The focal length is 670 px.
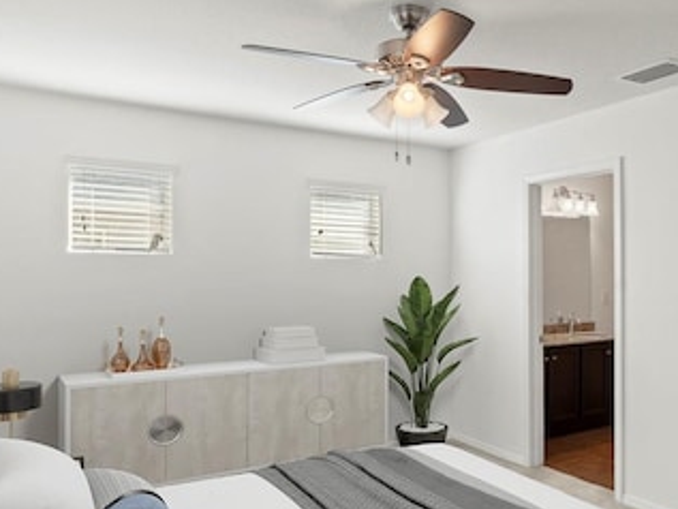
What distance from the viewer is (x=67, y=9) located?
305 cm

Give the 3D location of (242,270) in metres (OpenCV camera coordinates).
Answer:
(-0.65, 0.12, 5.04)

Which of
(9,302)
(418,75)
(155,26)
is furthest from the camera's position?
(9,302)

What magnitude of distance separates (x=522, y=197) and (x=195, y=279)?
2393mm

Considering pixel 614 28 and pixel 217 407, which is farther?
pixel 217 407

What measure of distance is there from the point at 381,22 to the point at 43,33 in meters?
1.57

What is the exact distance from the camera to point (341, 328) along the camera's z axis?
535 centimetres

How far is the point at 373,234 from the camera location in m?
5.52

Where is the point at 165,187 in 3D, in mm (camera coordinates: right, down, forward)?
(-1126, -456, 4861)

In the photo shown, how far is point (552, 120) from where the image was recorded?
4536 millimetres

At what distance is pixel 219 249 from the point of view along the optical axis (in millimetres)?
4965

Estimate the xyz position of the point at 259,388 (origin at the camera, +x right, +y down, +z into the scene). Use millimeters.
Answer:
(-482, 873, 4571)

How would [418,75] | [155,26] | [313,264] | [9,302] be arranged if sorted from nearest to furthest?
[418,75] → [155,26] → [9,302] → [313,264]

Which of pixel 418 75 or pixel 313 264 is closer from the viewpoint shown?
pixel 418 75

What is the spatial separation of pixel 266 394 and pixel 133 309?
1.03 m

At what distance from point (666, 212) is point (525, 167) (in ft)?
4.46

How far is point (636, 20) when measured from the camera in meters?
2.71

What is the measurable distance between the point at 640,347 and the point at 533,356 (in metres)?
1.09

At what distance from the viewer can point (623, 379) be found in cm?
393

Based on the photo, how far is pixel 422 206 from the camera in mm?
5679

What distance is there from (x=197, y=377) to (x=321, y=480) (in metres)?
1.72

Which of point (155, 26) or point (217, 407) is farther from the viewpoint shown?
point (217, 407)

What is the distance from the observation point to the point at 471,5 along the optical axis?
2.65 m
